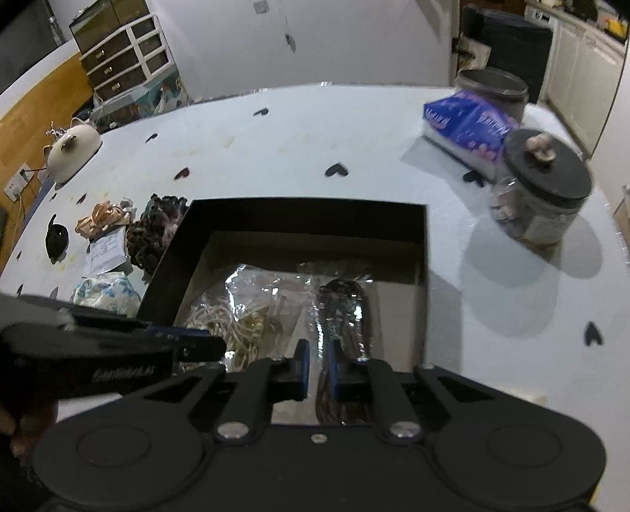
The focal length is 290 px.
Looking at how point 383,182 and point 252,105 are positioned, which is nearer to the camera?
point 383,182

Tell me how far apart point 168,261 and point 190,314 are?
4.9 centimetres

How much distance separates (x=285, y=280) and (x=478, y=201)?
21.5 cm

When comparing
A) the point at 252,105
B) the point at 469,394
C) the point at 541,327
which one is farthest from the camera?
the point at 252,105

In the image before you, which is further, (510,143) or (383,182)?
(383,182)

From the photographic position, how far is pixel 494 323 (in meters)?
0.209

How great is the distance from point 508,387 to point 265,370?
0.639 ft

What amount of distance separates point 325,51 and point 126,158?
825 millimetres

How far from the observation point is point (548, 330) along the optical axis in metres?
0.193

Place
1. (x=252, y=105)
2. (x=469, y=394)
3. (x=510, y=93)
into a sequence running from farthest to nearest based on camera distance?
(x=252, y=105) > (x=510, y=93) > (x=469, y=394)

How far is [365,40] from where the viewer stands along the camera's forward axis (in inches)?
31.38

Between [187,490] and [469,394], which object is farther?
[469,394]

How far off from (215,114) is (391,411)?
0.581 metres

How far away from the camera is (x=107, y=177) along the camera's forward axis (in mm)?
456

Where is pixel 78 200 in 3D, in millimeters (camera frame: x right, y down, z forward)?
(-514, -155, 445)

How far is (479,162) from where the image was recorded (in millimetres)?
276

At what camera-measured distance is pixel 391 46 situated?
2.618ft

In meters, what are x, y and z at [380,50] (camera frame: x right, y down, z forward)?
(0.215, -0.813, 0.821)

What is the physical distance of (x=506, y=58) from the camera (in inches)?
27.94

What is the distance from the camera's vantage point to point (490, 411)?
5.6 cm

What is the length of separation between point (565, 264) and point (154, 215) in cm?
42.6

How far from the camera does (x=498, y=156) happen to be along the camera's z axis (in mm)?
247

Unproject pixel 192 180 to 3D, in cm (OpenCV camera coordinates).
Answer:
(-18.4, -13.3, 37.3)
